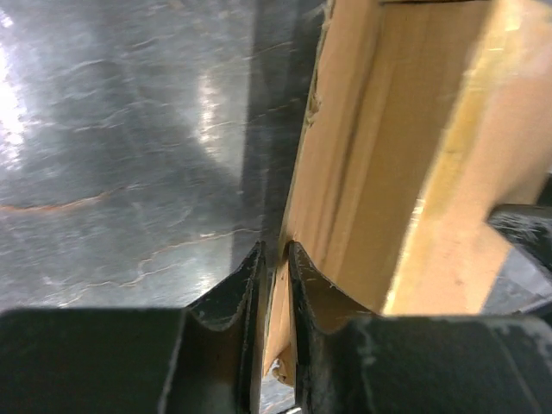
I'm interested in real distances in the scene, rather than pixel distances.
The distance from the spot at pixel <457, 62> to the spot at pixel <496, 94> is 2.2cm.
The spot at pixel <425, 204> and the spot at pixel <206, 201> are 9.1cm apart.
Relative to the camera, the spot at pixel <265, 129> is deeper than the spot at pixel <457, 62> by 2.7cm.
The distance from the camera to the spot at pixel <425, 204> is 13.6cm.
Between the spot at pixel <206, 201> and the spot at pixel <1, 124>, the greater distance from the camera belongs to the spot at pixel <206, 201>.
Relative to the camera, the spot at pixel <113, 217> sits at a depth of 12.9cm.
